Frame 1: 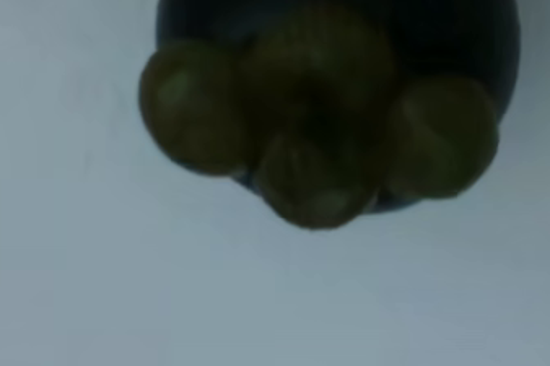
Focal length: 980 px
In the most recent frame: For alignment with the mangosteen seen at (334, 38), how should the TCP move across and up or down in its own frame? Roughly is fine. The move is 0 centimeters to the right and 2 centimeters up.
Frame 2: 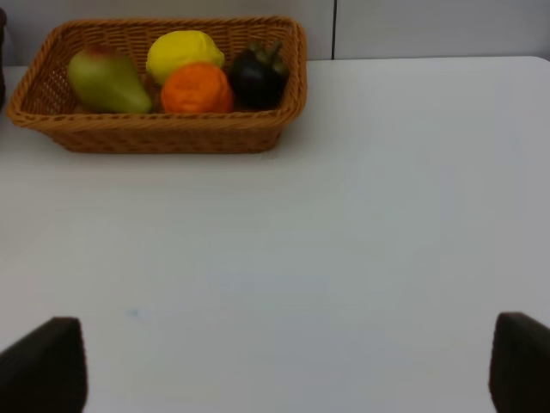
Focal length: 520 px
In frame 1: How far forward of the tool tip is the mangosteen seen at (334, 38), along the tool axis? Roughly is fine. 4 centimeters.
